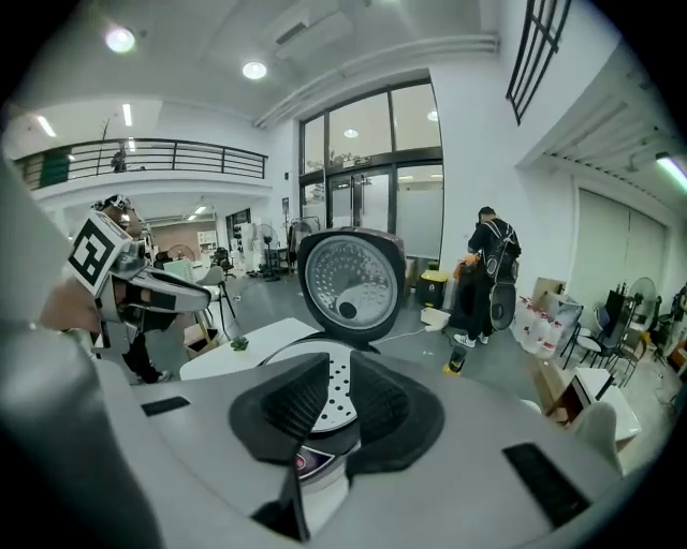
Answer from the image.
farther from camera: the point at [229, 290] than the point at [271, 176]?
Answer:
no
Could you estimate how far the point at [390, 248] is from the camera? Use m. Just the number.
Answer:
0.29
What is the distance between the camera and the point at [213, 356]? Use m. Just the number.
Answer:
0.51
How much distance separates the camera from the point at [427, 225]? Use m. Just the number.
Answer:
2.69
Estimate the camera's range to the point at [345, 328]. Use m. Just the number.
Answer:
0.41
